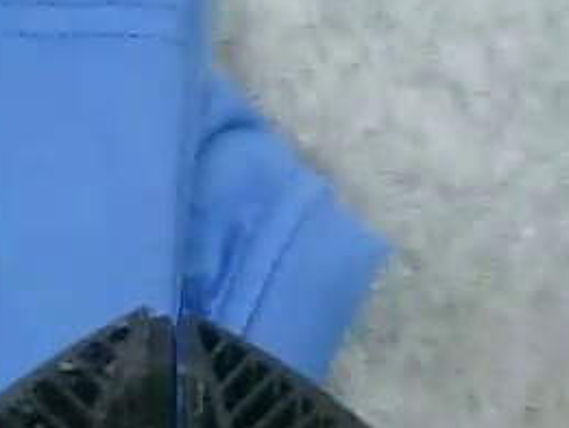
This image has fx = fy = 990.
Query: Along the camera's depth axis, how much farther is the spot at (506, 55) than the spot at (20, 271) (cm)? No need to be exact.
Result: 3 cm
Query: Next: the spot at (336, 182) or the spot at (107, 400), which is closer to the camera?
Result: The spot at (107, 400)
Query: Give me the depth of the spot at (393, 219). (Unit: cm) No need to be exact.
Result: 22 cm
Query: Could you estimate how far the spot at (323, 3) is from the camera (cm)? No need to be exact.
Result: 21 cm
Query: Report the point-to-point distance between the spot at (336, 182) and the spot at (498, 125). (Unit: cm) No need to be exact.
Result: 4 cm
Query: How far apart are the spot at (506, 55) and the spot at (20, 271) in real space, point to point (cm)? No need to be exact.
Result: 12 cm
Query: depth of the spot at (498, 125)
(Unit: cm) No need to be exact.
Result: 23 cm
